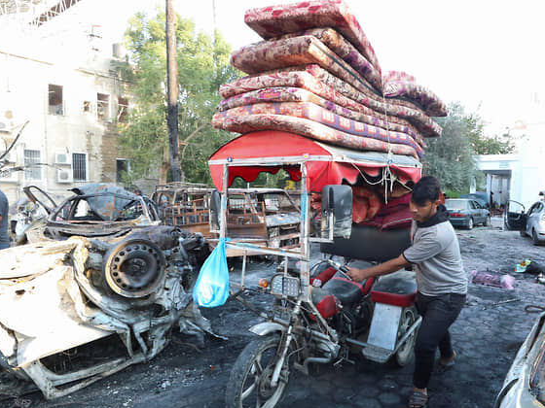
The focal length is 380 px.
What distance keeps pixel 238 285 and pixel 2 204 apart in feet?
13.2

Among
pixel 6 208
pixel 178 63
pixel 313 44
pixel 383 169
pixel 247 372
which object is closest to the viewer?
pixel 247 372

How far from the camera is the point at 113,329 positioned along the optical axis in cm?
408

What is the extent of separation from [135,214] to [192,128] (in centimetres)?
1258

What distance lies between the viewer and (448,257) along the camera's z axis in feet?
10.7

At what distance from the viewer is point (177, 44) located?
62.1ft

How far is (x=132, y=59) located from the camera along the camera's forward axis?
67.8 ft

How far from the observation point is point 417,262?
3.15 m

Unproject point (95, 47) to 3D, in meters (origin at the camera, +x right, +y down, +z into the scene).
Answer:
(-9.31, -8.40, 21.77)

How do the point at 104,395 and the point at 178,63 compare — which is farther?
the point at 178,63

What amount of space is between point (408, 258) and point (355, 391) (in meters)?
1.45

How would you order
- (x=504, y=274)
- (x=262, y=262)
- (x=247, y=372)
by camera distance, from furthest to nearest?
(x=262, y=262)
(x=504, y=274)
(x=247, y=372)

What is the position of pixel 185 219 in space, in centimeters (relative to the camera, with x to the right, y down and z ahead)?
(-236, 42, 1093)

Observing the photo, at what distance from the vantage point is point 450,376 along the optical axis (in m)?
3.80

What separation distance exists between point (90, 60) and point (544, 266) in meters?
21.1

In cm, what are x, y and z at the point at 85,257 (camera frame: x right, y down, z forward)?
(-191, 56, 419)

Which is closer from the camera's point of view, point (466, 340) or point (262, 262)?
point (466, 340)

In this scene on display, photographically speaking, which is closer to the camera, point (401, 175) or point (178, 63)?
point (401, 175)

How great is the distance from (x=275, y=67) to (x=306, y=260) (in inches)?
78.4

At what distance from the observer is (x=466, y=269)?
335 inches

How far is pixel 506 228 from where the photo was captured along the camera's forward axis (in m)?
16.2

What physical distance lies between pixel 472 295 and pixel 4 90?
770 inches

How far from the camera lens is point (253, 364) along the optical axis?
303 cm
